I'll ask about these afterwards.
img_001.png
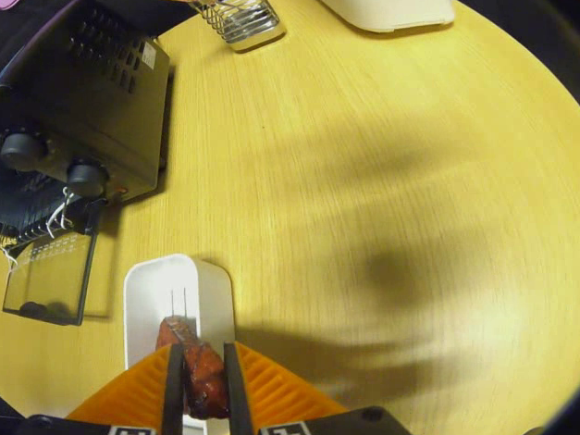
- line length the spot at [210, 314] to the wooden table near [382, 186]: 6.2 inches
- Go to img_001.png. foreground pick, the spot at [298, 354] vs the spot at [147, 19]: the spot at [298, 354]
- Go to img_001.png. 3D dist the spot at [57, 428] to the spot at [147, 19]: 27.9 inches
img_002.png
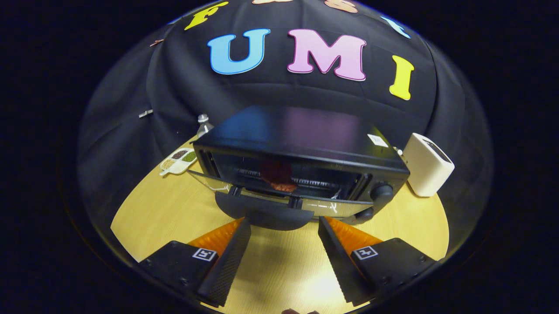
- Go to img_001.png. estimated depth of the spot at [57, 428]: 1.8 inches
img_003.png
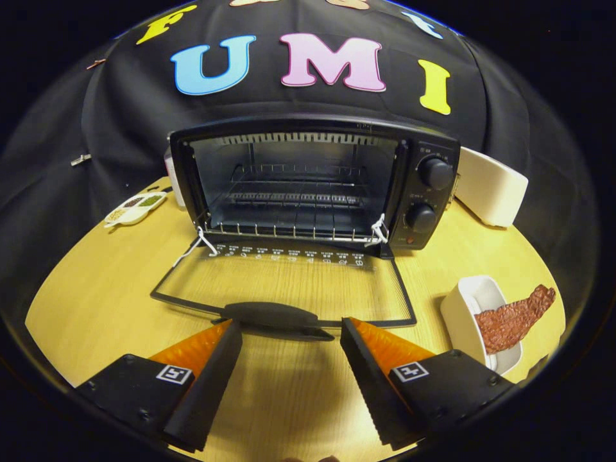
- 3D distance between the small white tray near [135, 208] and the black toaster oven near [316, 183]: 16.7 inches
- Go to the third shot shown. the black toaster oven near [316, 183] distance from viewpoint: 16.1 inches
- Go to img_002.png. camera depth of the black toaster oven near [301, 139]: 7.5 inches
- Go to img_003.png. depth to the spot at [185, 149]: 7.9 inches
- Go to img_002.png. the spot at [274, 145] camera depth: 7.1 inches
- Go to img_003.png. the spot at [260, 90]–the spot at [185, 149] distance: 21.0 inches
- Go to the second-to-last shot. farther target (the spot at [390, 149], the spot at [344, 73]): the spot at [344, 73]
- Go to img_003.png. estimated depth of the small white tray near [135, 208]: 14.5 inches
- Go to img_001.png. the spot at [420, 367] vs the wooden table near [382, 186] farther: the wooden table near [382, 186]
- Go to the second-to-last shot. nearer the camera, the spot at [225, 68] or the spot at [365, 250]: the spot at [365, 250]
